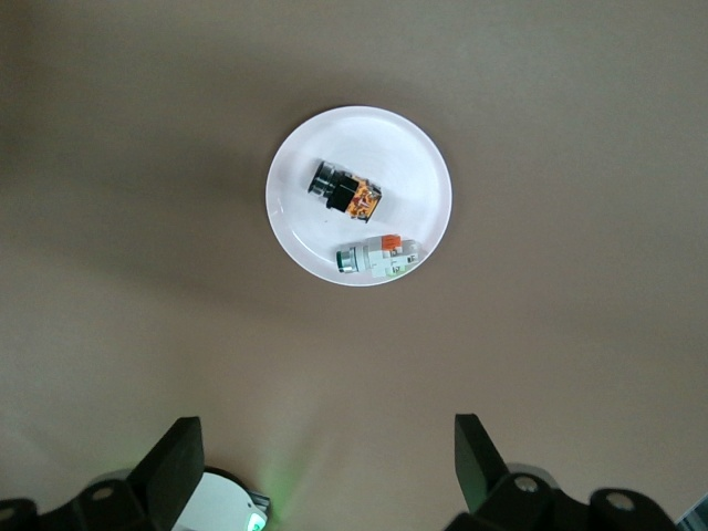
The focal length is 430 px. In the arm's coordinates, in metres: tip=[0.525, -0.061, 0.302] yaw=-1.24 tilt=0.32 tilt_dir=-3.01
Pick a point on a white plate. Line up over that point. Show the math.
White plate: pixel (370, 141)
Going straight down, the gripper lands at: (360, 208)
Gap right in the picture: about 0.008 m
Gap up in the picture: about 0.061 m
Picture right, in the arm's axes = (cos(yaw), sin(yaw)) = (cos(-1.24), sin(-1.24)) = (0.325, -0.946)
Picture up, in the arm's axes = (-sin(yaw), cos(yaw)) = (0.946, 0.325)
Move = gap right * picture right + gap up * picture up = 0.008 * (0.325, -0.946) + 0.061 * (0.946, 0.325) = (0.060, 0.012) m
Goal = tip + move = (0.525, -0.061) + (0.060, 0.012) = (0.585, -0.049) m
Length of the move = sqrt(0.060^2 + 0.012^2) = 0.061 m
Already lined up (within 0.02 m)? 0.061 >= 0.02, so no
